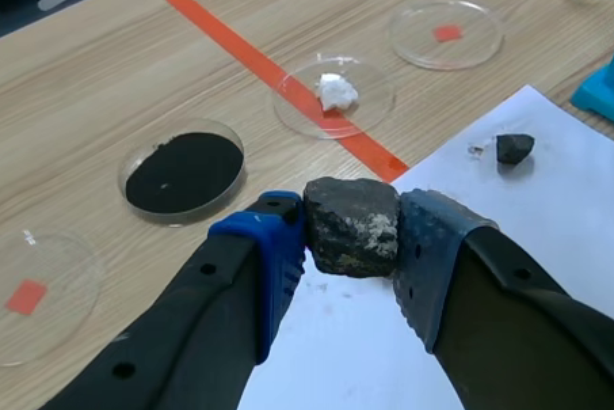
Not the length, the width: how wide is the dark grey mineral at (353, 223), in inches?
1.0 in
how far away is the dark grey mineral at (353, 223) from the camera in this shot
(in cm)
13.8 cm
